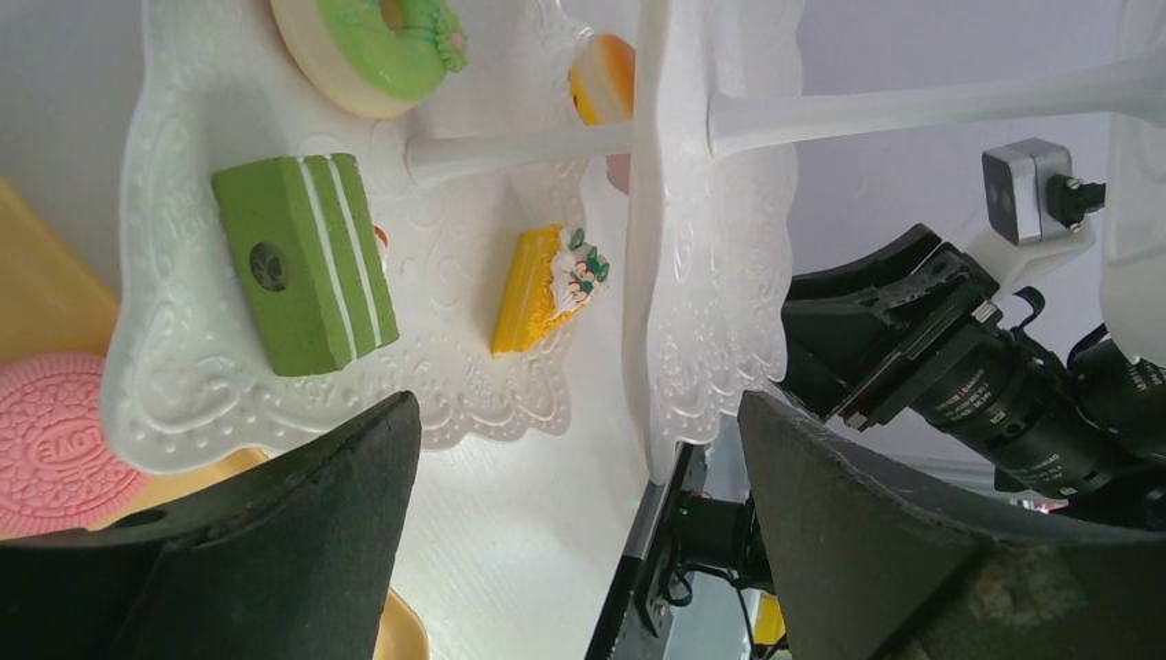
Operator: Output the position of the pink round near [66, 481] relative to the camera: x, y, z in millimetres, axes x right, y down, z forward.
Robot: [-126, 37, 142]
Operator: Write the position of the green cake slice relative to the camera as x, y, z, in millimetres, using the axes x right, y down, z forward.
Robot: [-86, -37, 173]
